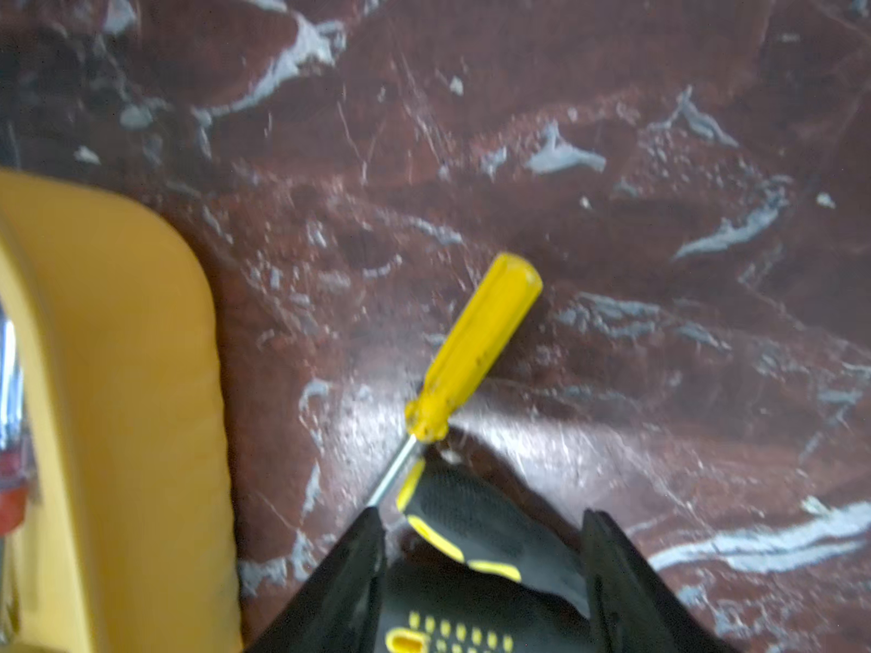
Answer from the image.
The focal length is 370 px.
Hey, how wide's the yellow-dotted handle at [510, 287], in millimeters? About 17 mm.
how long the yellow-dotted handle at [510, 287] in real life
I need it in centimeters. About 6.9 cm.
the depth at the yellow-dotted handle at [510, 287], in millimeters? About 115 mm.
